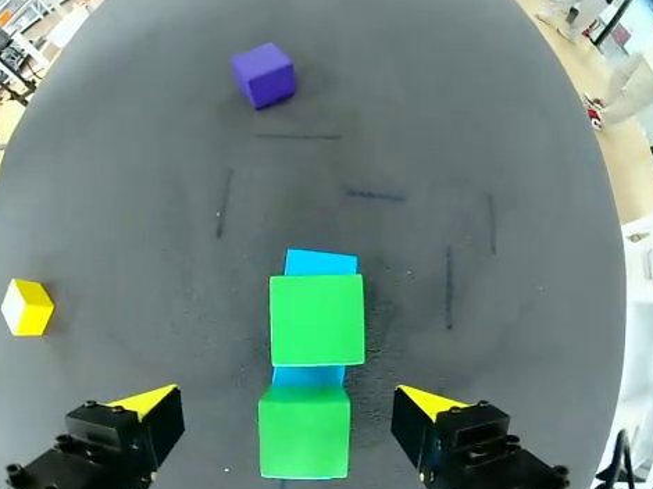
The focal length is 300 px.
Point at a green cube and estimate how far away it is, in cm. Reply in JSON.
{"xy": [318, 324], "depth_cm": 9.3}
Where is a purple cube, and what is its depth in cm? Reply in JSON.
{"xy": [263, 68], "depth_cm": 13.8}
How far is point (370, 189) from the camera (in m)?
0.154
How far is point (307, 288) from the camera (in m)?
0.094
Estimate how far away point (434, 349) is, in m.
0.142
